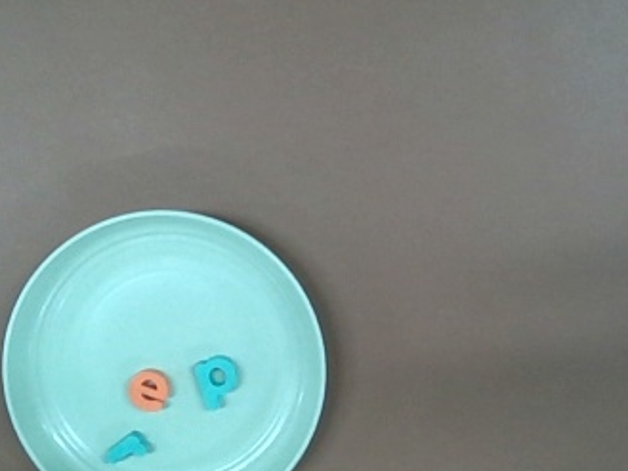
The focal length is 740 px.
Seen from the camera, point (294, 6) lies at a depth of 46 centimeters.
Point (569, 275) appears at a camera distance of 48 centimeters.
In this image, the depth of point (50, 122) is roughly 46 centimeters.
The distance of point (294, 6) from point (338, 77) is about 5 centimeters.
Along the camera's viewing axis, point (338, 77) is 46 centimeters out.
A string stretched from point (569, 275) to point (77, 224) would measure 32 centimeters.
